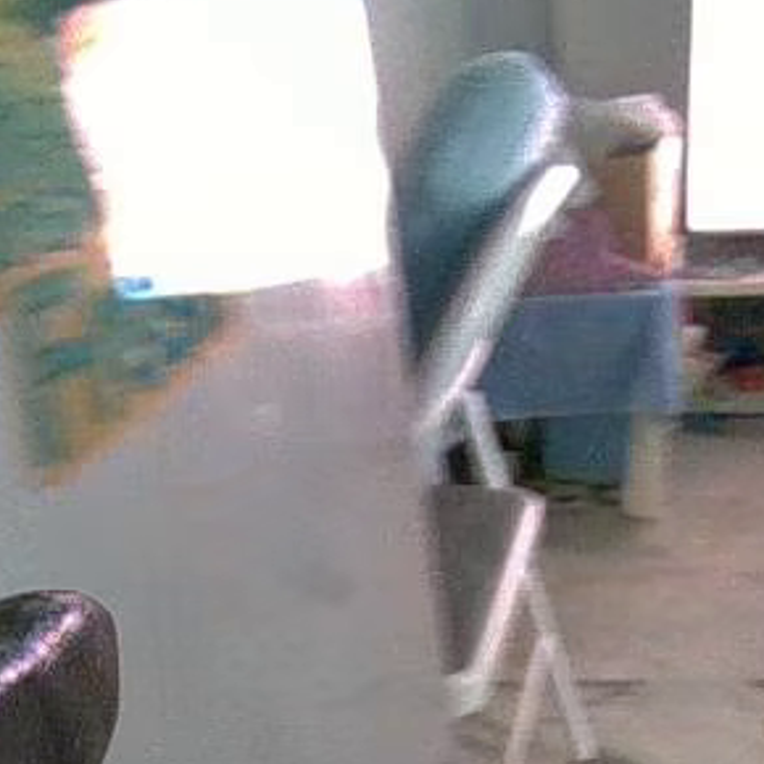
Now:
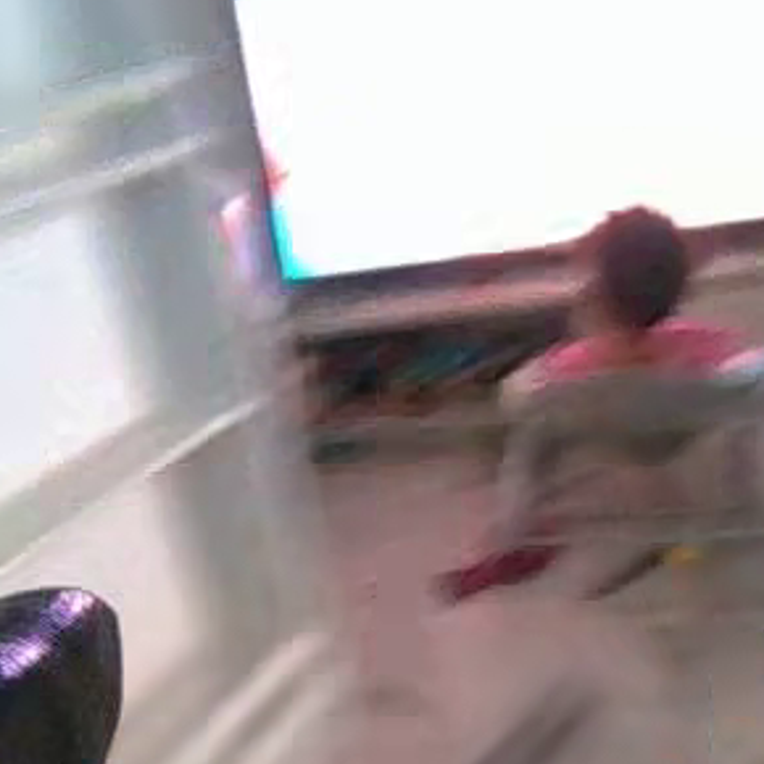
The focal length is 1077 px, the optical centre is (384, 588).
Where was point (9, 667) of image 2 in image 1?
on the gripper
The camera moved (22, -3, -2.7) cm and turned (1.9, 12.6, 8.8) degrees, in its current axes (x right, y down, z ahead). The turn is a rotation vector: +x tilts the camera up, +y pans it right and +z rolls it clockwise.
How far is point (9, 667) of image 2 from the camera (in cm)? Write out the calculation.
Same point in image 1: it moves with the camera, so can't triangulate
Depth ≈ 8.3 cm
